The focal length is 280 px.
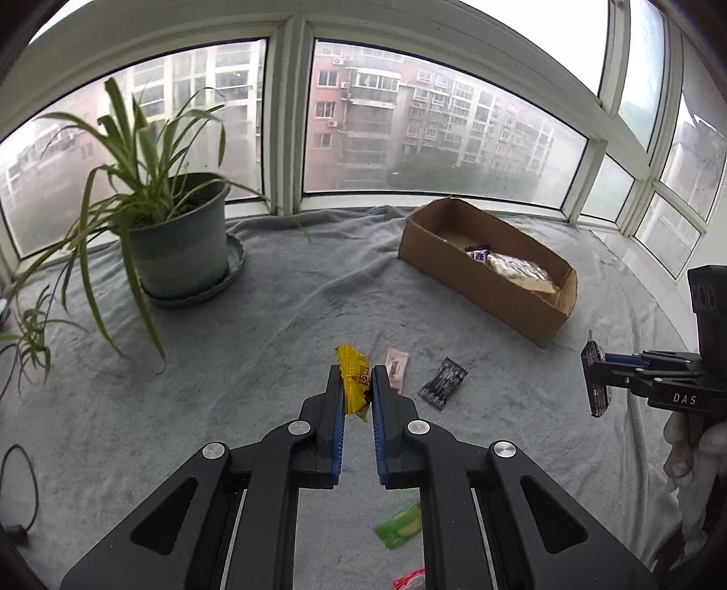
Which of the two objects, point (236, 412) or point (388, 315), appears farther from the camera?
point (388, 315)

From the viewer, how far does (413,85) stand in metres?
0.367

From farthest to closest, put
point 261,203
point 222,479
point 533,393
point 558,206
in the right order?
point 558,206 → point 261,203 → point 533,393 → point 222,479

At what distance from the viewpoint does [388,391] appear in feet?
0.324

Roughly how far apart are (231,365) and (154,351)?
0.093 meters

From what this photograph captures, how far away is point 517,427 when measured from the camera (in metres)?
0.223

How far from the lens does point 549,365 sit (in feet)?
0.926

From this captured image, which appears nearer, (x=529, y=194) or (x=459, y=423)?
(x=459, y=423)

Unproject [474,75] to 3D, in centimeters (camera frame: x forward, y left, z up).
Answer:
(35.9, -21.6, 42.3)

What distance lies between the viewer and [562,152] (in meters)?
0.550

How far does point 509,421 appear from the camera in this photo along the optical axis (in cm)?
22.7

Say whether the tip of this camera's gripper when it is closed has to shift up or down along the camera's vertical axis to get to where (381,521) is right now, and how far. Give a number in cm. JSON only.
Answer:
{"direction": "down", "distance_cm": 12.7}

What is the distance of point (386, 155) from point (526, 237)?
0.285m

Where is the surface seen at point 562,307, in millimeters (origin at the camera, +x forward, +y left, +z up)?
(319, -289, -8)

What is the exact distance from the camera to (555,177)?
615 mm

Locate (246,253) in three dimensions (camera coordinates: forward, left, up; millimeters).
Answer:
(361, 155, 68)

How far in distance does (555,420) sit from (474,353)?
0.126 metres

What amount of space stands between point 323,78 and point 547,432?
1.797ft

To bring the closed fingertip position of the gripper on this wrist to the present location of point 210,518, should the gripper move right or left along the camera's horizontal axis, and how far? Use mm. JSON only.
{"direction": "left", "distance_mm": 34}

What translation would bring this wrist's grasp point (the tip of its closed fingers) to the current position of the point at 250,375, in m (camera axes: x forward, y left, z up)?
(0.102, 0.097, -0.031)

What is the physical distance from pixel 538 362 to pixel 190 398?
378mm

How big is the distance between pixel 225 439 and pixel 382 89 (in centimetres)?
51.6

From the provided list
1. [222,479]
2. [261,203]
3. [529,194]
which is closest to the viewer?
[222,479]

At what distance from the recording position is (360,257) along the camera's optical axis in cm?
38.4

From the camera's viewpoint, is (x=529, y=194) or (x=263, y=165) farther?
(x=529, y=194)

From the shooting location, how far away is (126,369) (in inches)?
8.13

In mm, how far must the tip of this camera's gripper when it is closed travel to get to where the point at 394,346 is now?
154
